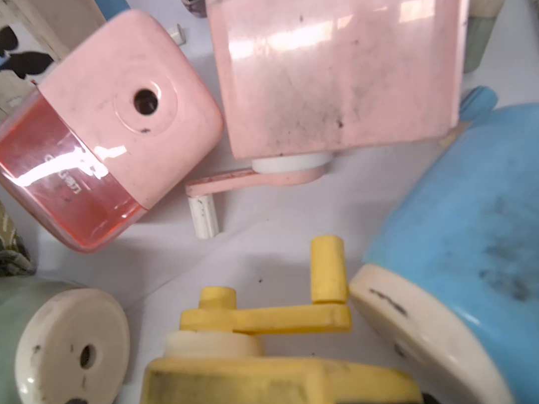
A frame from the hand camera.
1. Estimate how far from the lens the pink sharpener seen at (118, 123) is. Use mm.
115 millimetres
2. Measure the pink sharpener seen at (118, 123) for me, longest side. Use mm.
75 millimetres
